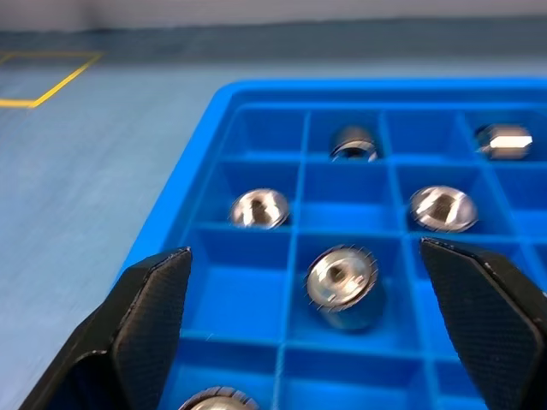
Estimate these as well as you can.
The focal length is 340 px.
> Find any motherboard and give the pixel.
Not in view
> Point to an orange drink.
Orange drink not visible
